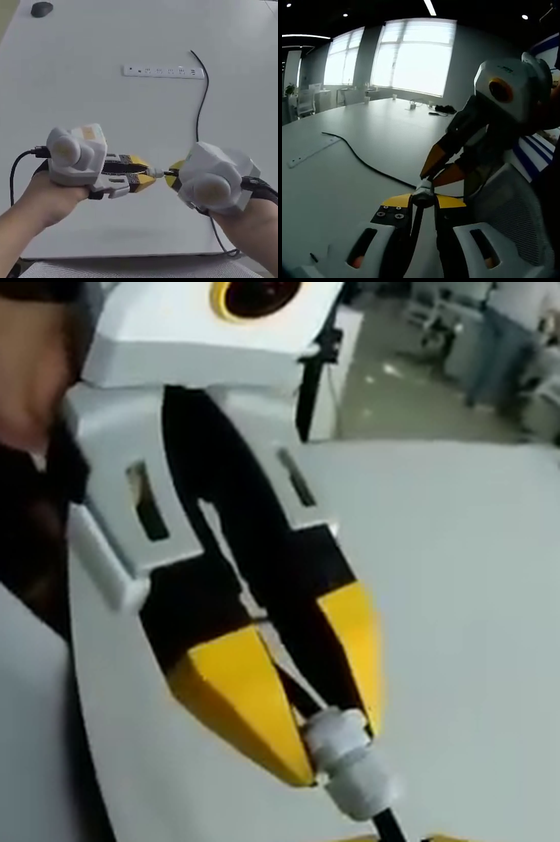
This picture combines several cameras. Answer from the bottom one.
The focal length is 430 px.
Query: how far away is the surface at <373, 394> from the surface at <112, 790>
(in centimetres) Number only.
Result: 310.6
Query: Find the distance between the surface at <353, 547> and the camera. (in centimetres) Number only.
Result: 46.5
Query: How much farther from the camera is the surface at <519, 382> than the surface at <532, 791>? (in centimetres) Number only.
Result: 267.8
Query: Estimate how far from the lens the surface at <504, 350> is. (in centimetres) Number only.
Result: 278.0
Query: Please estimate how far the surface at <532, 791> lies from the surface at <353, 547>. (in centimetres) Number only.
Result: 30.5
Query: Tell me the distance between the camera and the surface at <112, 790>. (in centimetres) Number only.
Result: 25.5
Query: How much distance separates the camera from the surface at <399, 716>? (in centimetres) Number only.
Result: 31.4
